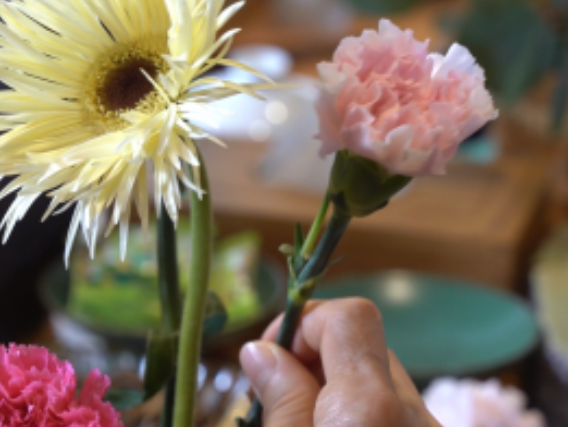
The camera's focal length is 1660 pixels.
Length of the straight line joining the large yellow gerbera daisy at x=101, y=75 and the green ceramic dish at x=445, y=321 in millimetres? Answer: 647
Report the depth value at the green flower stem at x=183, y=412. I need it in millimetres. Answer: 559
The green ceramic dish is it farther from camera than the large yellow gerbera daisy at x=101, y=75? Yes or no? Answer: yes
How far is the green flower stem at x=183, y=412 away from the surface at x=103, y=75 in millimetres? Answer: 126
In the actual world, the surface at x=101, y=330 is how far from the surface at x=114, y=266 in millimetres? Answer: 44
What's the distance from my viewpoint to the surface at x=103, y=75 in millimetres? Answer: 497
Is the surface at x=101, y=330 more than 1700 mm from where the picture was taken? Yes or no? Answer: no
